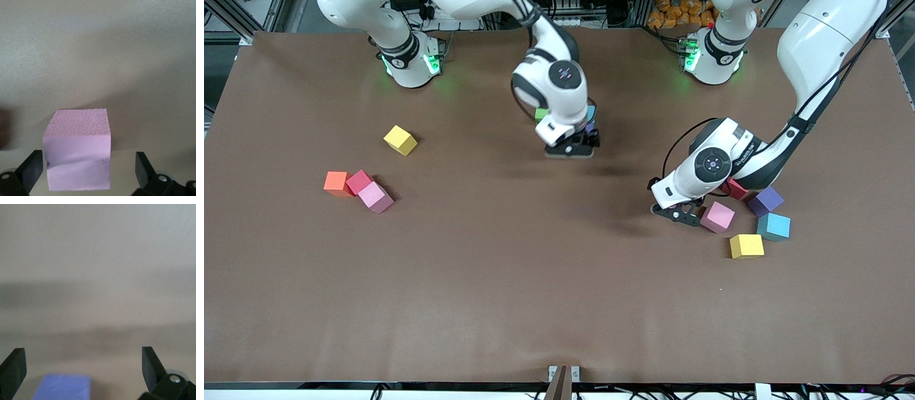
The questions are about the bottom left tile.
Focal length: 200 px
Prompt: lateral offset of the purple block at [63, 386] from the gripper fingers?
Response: Left by 3.1 cm

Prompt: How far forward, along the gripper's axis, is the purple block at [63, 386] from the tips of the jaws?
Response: 7.2 cm

